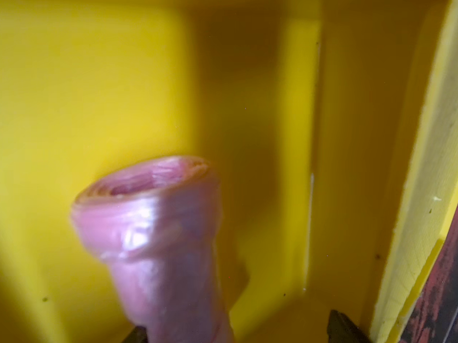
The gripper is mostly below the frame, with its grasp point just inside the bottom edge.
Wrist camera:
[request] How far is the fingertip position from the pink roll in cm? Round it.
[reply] About 6 cm
